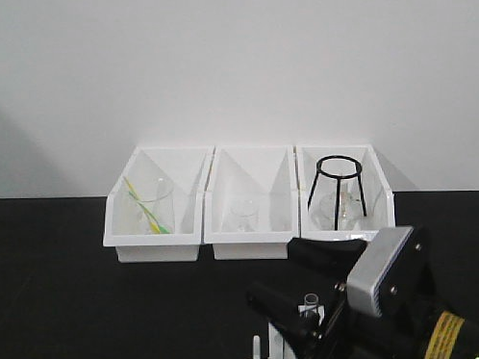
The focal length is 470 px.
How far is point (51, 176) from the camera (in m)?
0.968
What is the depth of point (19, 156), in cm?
94.5
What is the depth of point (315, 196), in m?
0.973
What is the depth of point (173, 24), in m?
0.849
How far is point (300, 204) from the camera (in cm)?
78.2
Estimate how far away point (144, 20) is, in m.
0.848
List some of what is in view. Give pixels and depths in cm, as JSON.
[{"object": "yellow green stirring rod", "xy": [157, 226], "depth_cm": 86.1}, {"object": "clear glassware under tripod", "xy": [321, 212], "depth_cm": 91.9}, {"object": "small clear glass beaker", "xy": [247, 211], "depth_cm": 92.0}, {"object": "black wire tripod stand", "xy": [340, 167], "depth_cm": 95.7}, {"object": "large clear glass beaker", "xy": [155, 200], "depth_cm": 96.0}]
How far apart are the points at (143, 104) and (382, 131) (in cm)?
46.7
